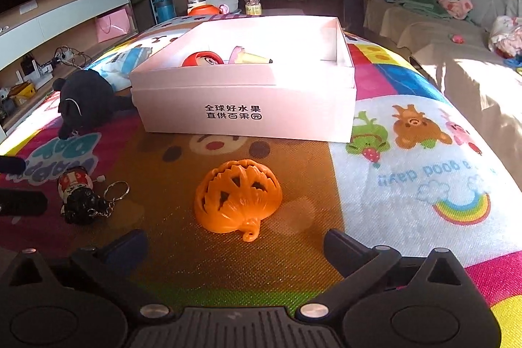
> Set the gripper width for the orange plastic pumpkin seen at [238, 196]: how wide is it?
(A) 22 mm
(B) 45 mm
(B) 45 mm
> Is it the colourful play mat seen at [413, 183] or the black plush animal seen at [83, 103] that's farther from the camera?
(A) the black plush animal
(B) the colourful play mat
(A) the black plush animal
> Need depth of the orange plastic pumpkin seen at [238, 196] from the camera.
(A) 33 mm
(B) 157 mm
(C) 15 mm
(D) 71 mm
(B) 157 mm
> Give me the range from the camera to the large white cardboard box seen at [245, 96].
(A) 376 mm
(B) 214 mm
(B) 214 mm
